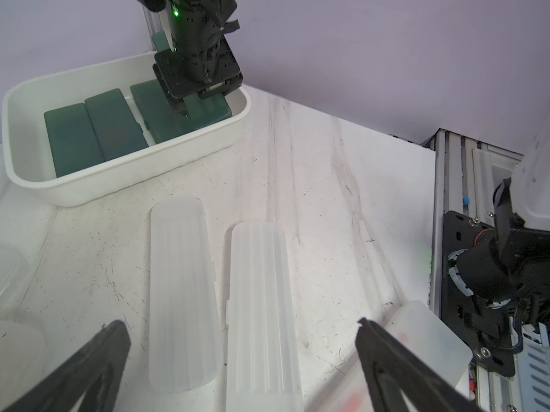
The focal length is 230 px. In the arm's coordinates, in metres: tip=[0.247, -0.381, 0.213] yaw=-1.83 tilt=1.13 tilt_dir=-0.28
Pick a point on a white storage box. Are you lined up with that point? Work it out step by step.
White storage box: at (121, 171)
Where the gripper would land if lowered vertically: (240, 370)
Offset right in the image ~ -0.172 m
Offset up in the image ~ 0.214 m
Image right, in the arm's axes = (cos(yaw), sin(yaw)) = (cos(-1.83), sin(-1.83)) = (-0.256, -0.967)
Image up, in the arm's axes = (-sin(yaw), cos(yaw)) = (0.967, -0.256)
Move = offset right * image right + offset up * image up = -0.172 * (-0.256, -0.967) + 0.214 * (0.967, -0.256) = (0.251, 0.112) m
Goal = tip + move = (0.247, -0.381) + (0.251, 0.112) = (0.498, -0.269) m
Distance to move = sqrt(0.251**2 + 0.112**2) = 0.275 m
Lined up (within 0.02 m)? 0.275 >= 0.02, so no
